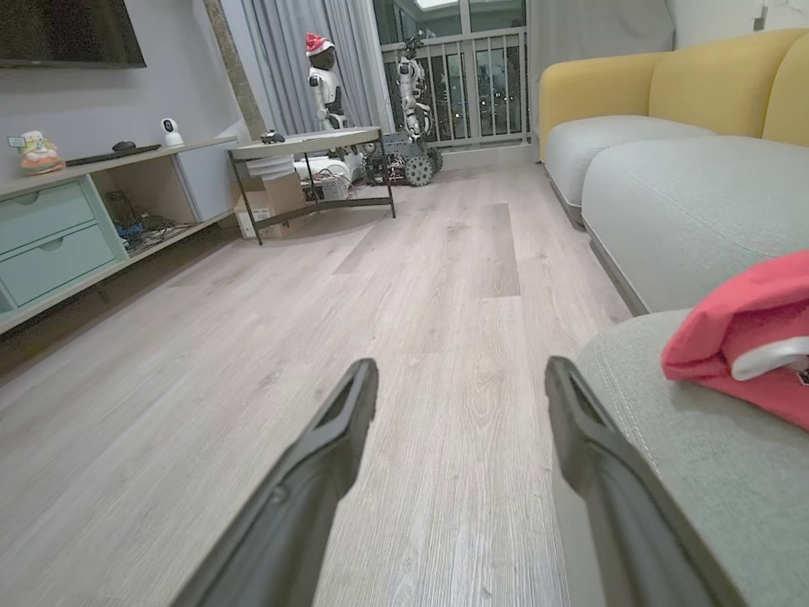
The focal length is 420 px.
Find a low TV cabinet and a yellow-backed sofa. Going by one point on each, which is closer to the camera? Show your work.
Low TV cabinet: at (28, 235), depth ≈ 127.8 cm
Yellow-backed sofa: at (761, 93), depth ≈ 150.1 cm
Depths: 127.8 < 150.1
Closer: low TV cabinet
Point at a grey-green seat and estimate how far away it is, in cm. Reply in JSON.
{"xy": [761, 498], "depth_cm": 25.2}
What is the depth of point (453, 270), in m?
1.604
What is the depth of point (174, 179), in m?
1.964
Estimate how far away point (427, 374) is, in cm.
102.2
